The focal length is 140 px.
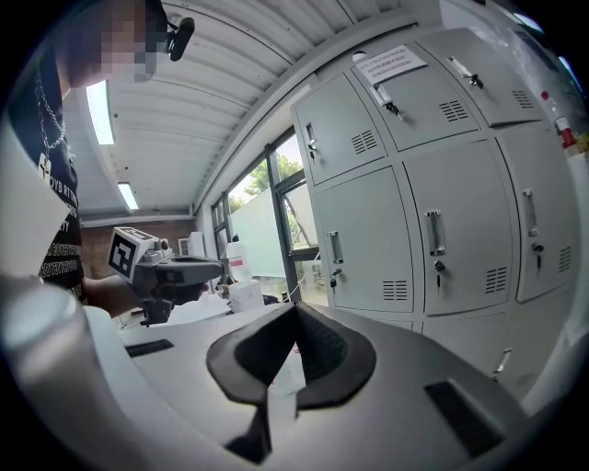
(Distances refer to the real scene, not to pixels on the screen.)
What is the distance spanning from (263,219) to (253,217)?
0.286 m

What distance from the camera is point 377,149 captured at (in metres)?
0.335

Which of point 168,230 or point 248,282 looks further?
point 168,230

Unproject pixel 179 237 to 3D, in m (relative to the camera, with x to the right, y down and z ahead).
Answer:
(-3.589, 0.104, 3.561)

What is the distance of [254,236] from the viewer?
7.435ft

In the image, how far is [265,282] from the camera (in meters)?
2.256

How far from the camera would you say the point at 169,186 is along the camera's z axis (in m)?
2.453

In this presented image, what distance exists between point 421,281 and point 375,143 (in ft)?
1.345

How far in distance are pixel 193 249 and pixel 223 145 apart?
2.594 metres

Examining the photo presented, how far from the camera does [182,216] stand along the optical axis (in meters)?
3.596

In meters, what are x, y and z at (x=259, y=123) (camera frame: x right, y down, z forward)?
(-0.441, -1.348, 1.401)

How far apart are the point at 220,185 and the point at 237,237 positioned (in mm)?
1139

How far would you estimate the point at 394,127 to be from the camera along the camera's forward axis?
29.1 centimetres

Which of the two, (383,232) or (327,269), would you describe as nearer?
(383,232)

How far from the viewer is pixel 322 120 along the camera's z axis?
44.1 cm

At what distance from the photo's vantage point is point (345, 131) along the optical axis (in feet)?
1.283

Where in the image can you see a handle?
(436,233)

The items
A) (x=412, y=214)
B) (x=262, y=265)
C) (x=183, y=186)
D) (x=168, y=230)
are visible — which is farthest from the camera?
(x=168, y=230)
